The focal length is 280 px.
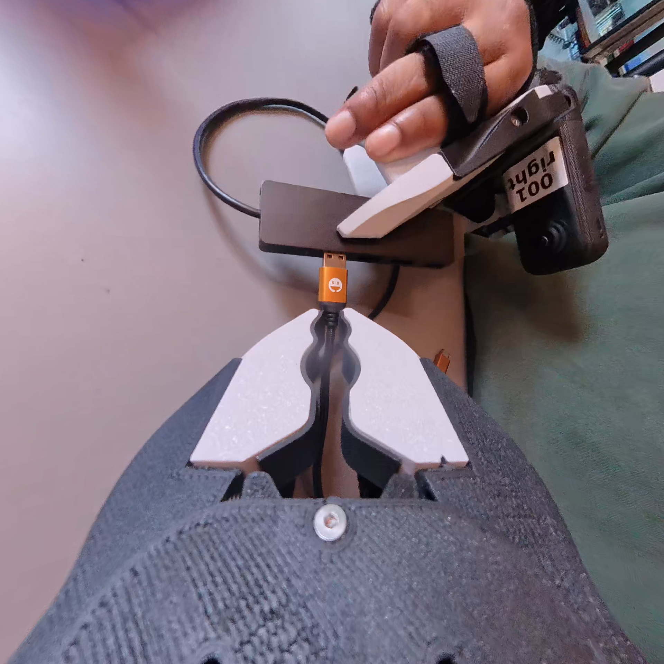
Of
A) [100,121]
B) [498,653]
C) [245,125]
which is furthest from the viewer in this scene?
[245,125]

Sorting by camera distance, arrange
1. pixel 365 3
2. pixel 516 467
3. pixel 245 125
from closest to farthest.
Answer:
pixel 516 467
pixel 245 125
pixel 365 3

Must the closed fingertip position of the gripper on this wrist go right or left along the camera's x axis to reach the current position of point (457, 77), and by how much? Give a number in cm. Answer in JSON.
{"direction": "right", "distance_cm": 5.2}

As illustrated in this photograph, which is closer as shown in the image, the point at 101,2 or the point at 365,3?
the point at 101,2

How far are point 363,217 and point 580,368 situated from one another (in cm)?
20.4

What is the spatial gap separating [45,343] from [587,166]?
0.289 meters

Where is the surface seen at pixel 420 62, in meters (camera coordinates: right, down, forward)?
(0.038, -0.115, 0.119)

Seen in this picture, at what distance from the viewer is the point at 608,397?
0.195 metres

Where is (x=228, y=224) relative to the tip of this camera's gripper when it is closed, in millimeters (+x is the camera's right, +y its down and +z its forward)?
(-55, -48, 5)

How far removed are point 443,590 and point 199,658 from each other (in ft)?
0.115

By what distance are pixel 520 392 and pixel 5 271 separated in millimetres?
300

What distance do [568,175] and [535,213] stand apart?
0.084 ft

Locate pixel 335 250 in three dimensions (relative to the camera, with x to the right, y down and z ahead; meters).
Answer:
(0.002, -0.040, 0.138)

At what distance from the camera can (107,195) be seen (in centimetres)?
12.0

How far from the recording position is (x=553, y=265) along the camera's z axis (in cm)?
18.7

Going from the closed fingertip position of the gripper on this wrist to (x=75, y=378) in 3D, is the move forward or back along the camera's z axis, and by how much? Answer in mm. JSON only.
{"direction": "back", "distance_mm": 41}

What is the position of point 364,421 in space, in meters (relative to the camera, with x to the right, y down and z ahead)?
(0.008, 0.023, 0.073)

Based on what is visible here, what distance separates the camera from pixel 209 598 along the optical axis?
0.041m

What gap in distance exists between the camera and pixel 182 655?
3.7 centimetres

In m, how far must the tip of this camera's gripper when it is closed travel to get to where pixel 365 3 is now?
0.347

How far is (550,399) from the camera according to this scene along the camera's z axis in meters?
0.211

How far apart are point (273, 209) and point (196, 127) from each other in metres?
0.071

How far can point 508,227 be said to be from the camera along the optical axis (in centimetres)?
35.5

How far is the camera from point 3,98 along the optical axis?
107 millimetres

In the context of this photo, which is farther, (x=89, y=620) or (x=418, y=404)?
(x=418, y=404)

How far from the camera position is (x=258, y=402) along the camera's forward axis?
0.078m
